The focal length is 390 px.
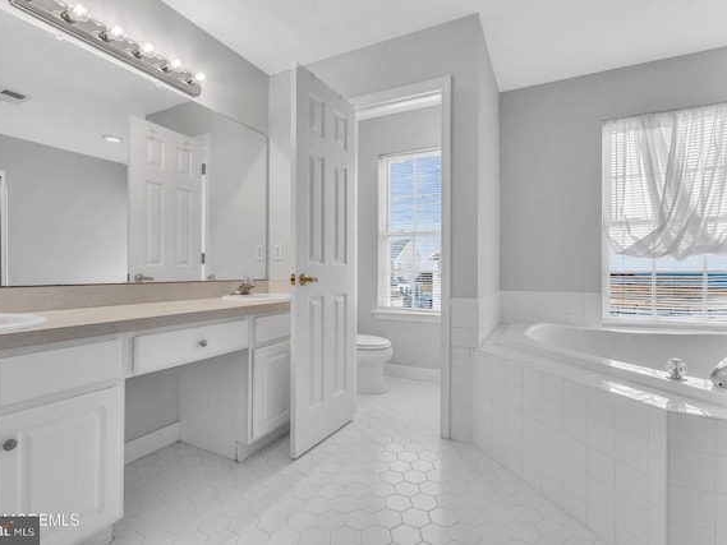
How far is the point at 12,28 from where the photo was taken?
156cm

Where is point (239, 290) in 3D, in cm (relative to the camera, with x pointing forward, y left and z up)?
(243, 77, -11)

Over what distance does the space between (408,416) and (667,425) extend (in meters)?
1.59

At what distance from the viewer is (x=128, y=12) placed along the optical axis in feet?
6.45

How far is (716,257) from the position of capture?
2.64 metres

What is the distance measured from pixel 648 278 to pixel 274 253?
2.68m

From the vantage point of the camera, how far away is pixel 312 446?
2125 millimetres

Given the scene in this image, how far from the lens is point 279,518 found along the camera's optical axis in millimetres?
1553

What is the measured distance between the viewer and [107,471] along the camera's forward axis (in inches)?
52.7

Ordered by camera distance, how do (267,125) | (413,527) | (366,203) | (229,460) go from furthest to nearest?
(366,203) > (267,125) > (229,460) > (413,527)

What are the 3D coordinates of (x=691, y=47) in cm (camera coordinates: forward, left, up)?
(260, -214, 147)

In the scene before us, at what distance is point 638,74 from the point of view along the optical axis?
110 inches

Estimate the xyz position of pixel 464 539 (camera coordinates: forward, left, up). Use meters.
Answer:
(1.46, -0.37, -0.98)

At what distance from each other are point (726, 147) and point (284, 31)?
287 centimetres

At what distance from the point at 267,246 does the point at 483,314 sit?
61.1 inches

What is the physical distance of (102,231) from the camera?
181 centimetres

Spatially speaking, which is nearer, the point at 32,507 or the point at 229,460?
the point at 32,507

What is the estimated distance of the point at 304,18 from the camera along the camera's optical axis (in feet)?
7.55

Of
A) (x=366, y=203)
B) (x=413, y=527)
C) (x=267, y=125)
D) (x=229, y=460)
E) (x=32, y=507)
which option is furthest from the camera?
(x=366, y=203)

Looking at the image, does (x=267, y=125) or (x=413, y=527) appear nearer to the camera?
(x=413, y=527)

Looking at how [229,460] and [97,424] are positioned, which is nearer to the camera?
[97,424]

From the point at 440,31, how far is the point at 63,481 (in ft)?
8.98

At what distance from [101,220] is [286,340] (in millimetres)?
1069
